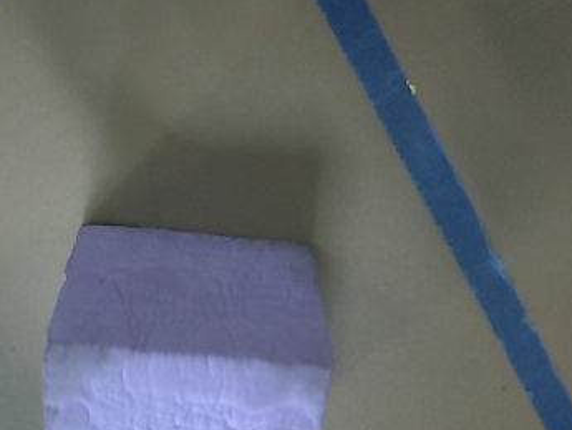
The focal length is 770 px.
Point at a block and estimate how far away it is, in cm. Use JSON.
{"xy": [189, 357], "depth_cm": 15.1}
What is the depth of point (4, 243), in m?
0.208
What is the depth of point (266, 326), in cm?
16.3
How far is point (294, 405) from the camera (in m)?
0.153
